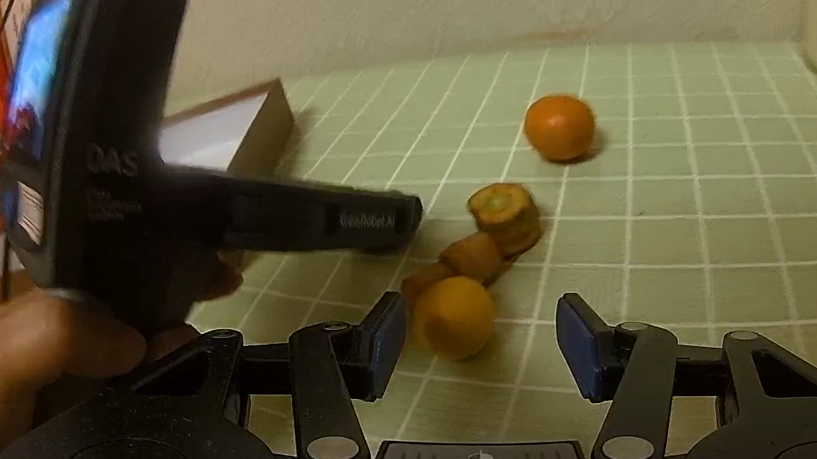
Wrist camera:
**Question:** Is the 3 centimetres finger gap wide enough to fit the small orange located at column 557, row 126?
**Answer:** No.

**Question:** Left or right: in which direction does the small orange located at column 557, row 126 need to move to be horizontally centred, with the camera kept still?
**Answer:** Left.

